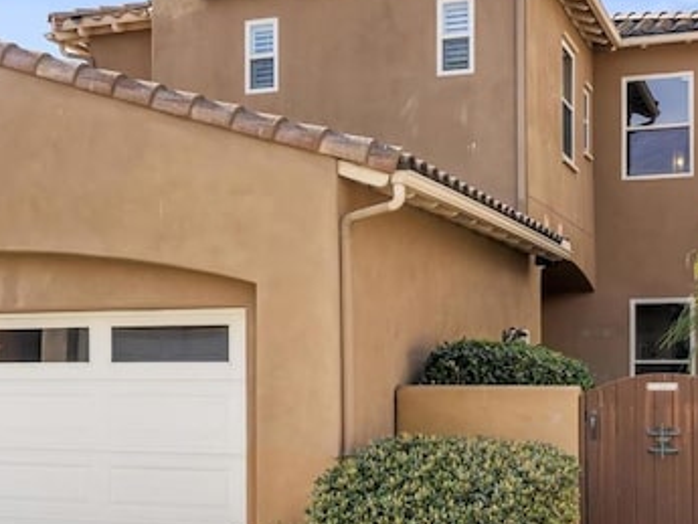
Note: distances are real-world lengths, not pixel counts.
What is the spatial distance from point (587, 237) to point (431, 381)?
25.5ft

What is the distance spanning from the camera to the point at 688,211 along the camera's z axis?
60.0 ft

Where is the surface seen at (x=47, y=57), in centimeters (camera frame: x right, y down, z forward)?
(-241, -163, 977)

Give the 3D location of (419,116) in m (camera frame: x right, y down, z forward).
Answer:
(0.83, -1.71, 14.68)

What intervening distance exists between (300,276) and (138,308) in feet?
5.02

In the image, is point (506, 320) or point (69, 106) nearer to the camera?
point (69, 106)

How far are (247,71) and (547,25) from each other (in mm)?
3682

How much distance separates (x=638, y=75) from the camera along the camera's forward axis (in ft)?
60.9

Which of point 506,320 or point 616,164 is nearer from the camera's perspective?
point 506,320

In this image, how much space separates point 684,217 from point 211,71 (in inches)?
287

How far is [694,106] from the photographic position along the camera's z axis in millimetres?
18260

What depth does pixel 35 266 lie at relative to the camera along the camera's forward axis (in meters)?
10.1

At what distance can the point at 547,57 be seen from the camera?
15.1m

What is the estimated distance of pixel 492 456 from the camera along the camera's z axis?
8681 millimetres

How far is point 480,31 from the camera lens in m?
14.4

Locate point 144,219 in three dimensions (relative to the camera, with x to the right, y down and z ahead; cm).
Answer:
(-158, -33, 954)

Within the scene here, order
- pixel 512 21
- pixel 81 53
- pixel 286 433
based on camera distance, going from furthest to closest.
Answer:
pixel 81 53
pixel 512 21
pixel 286 433

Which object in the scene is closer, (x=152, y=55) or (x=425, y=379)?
(x=425, y=379)

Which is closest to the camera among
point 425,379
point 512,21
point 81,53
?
point 425,379

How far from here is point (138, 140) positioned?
9.57 metres

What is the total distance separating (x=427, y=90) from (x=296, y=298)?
241 inches

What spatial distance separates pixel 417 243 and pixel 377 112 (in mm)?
4225

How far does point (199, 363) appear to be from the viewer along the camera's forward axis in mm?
9791
